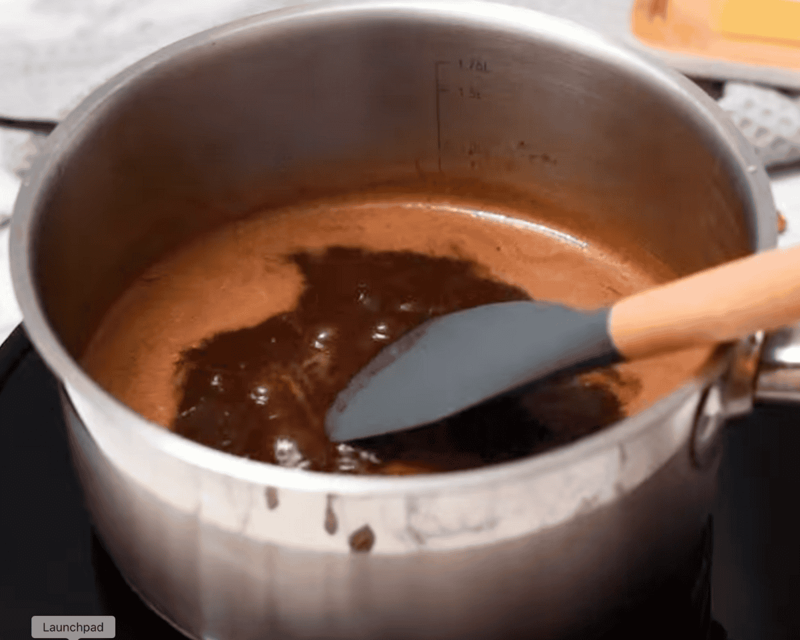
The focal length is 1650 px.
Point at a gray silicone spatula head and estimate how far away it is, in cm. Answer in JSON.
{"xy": [467, 365], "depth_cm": 39.6}
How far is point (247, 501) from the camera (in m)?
0.34
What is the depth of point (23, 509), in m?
0.41
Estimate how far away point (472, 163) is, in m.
0.50
